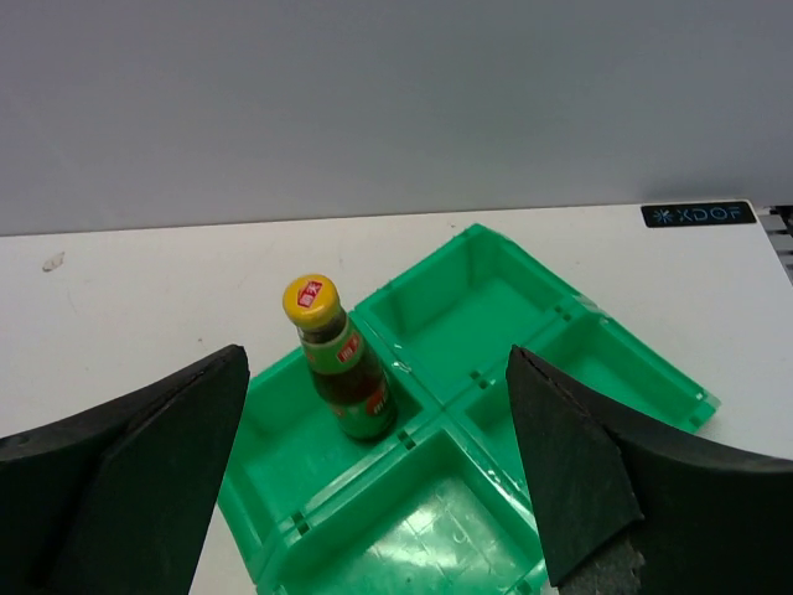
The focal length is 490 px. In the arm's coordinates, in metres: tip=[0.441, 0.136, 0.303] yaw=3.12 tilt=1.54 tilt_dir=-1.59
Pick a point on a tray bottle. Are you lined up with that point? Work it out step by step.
Tray bottle: pixel (338, 365)
Spot straight below the gripper: (444, 546)
Offset right in the picture: about -0.055 m
Offset up in the picture: about 0.086 m
Picture right, in the arm's axes = (cos(yaw), sin(yaw)) = (cos(3.12), sin(3.12)) = (-1.000, 0.022)
Picture up, in the arm's axes = (-sin(yaw), cos(yaw)) = (-0.022, -1.000)
Move = offset right * picture right + offset up * picture up = -0.055 * (-1.000, 0.022) + 0.086 * (-0.022, -1.000) = (0.053, -0.087) m
New position = tip + move = (0.441, 0.136) + (0.053, -0.087) = (0.494, 0.049) m
Distance to move = sqrt(0.053^2 + (-0.087)^2) = 0.102 m
Lined up (within 0.02 m)? 0.102 >= 0.02, so no
